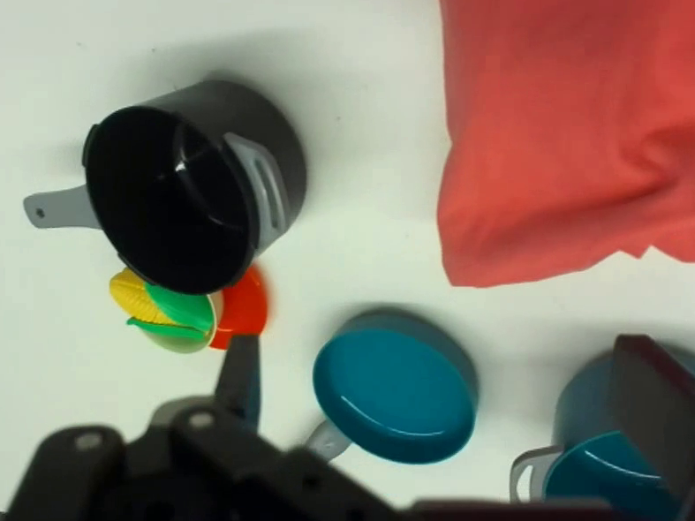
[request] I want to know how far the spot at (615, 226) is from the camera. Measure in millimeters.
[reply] About 316 millimeters.
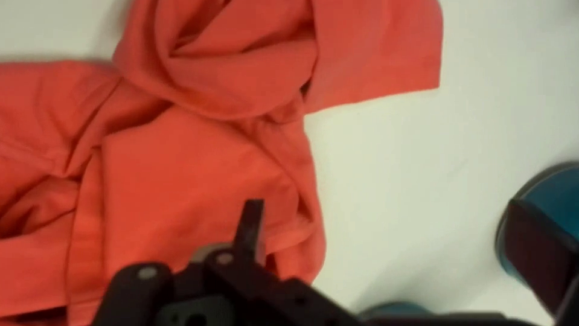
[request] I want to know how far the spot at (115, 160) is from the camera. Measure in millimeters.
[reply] About 247 millimeters.
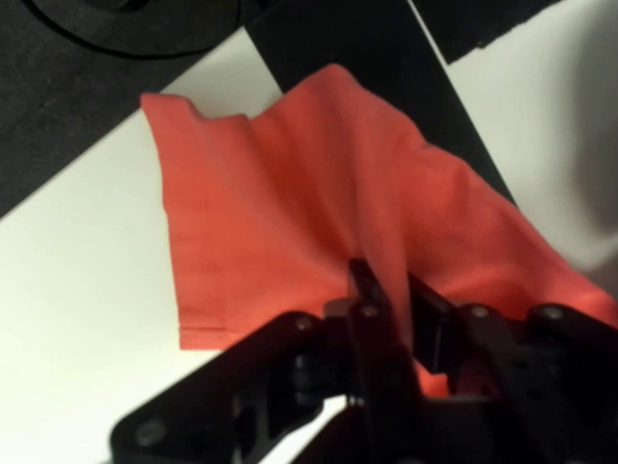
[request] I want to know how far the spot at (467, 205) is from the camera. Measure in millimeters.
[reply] About 152 millimeters.
